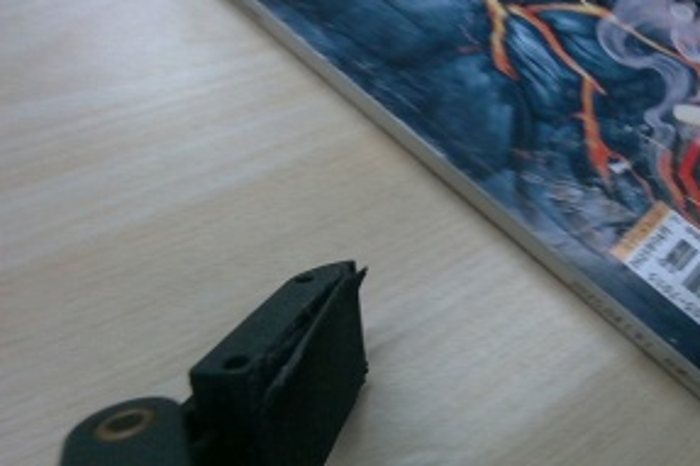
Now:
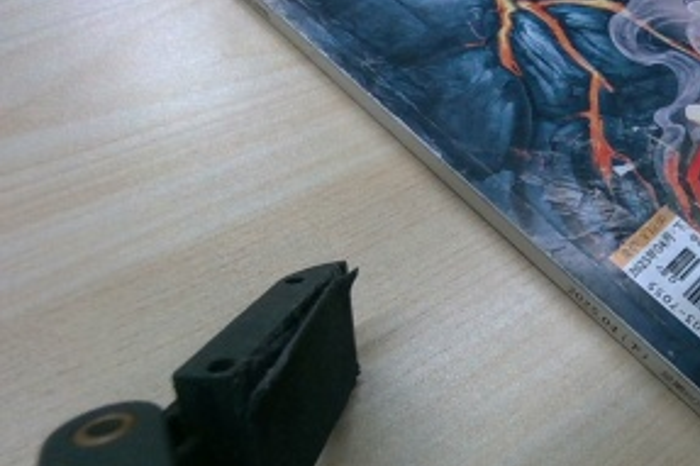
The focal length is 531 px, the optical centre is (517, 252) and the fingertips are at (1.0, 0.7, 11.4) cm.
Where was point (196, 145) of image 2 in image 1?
[153, 127]
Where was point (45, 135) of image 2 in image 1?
[1, 112]
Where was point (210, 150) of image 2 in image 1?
[168, 132]
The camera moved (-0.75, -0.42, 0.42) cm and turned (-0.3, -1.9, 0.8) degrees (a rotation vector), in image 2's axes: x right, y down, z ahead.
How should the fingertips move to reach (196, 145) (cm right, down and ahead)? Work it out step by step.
Same point in image 1: (153, 127)
Lens distortion: small
With the camera's turn undone = (153, 127) rotated by (0.3, 1.9, -0.8) degrees = (176, 132)
Shift in x = 176 - 196 = -20 px
Pixels from centre = 176 - 517 = -341 px
Depth = (focal length * move right - pixels from centre * move ahead) / shift = (531 * (-0.75) - (-341) * 0.42) / (-20) = (-398.25 - (-143.22)) / (-20) = -255.03 / (-20) = 12.8 cm
Right of the camera = (x - centre x) * depth / focal length = (196 - 517) * 12.8 / 531 = -7.7 cm
Down from the camera = (y - centre y) * depth / focal length = (145 - 252) * 12.8 / 531 = -2.6 cm
Offset = (right, down, depth) - fingertips = (-7.7, -2.6, 12.8) - (1.0, 0.7, 11.4) = (-8.7, -3.3, 1.4) cm
Would closing now pinch that exact spot? no
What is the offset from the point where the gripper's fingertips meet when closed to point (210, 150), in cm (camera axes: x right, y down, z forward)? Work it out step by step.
Same point in image 1: (168, 132)
Lens distortion: small, but the point shifts too little to triangulate reliably
Depth: about 12.5 cm
Right of the camera = (x - centre x) * depth / focal length = (210 - 517) * 12.5 / 531 = -7.2 cm
Down from the camera = (y - centre y) * depth / focal length = (150 - 252) * 12.5 / 531 = -2.4 cm
Offset = (right, down, depth) - fingertips = (-7.2, -2.4, 12.5) - (1.0, 0.7, 11.4) = (-8.2, -3.1, 1.1) cm
Would closing now pinch that exact spot? no
